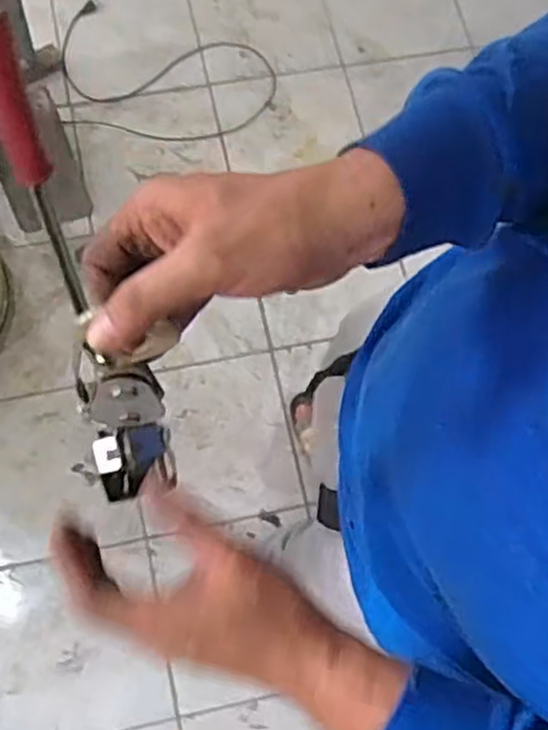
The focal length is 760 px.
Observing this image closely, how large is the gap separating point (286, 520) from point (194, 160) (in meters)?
0.82

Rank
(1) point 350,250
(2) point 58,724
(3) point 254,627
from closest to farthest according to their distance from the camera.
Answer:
(1) point 350,250
(3) point 254,627
(2) point 58,724

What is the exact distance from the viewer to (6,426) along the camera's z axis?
1.46 metres

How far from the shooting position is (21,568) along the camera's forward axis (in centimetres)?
141.9

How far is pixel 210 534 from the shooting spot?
1.338 feet

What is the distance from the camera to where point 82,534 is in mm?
466

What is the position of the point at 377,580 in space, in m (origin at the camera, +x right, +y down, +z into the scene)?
(0.066, 0.142, 0.513)

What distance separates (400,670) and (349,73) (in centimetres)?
160.1

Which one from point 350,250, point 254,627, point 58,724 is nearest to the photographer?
point 350,250

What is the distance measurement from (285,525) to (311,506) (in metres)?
0.06

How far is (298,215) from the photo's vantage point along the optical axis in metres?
0.31

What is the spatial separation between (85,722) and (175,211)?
1.28 metres

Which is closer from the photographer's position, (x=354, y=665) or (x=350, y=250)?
(x=350, y=250)

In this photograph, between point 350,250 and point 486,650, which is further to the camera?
point 486,650

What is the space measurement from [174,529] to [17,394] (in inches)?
46.25

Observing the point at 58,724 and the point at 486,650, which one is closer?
the point at 486,650

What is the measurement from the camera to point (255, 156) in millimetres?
1740

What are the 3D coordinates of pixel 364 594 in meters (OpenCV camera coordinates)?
(0.062, 0.162, 0.551)

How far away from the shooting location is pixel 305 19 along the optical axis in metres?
1.83

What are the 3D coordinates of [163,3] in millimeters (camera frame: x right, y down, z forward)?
(-273, -885, 1796)

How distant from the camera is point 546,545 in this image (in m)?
0.34

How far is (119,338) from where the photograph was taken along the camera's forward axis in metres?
0.32

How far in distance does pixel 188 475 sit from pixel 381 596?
955mm
